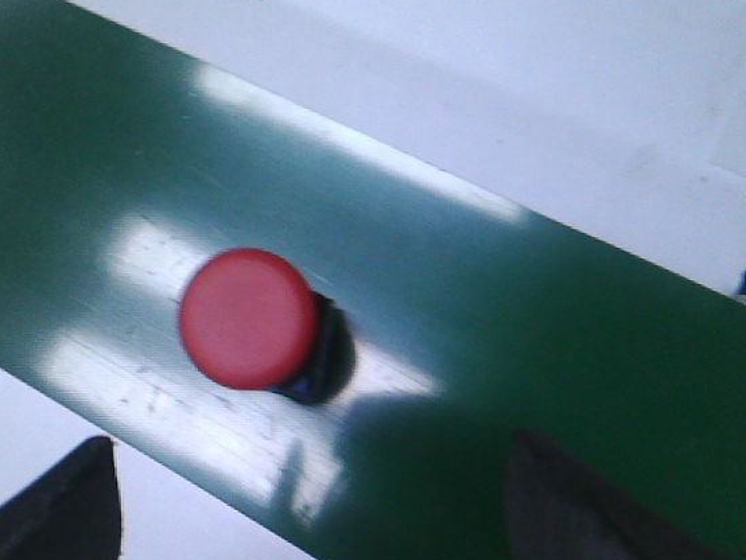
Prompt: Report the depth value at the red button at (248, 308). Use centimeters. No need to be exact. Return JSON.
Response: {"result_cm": 16}

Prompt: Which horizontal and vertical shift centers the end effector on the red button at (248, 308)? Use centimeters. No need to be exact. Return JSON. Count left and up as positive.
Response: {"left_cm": 2, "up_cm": 1}

